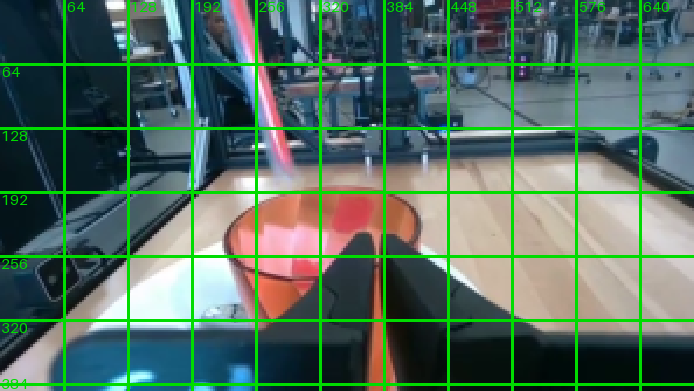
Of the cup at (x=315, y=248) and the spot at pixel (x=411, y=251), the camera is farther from the cup at (x=315, y=248).
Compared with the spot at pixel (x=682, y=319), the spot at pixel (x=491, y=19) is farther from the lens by 152.4 in.
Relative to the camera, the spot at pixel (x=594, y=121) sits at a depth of 125.5 in.
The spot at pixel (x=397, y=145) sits 29.9 in from the camera.
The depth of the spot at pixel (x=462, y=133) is 32.4 in.
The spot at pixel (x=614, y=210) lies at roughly 19.6 in from the camera.
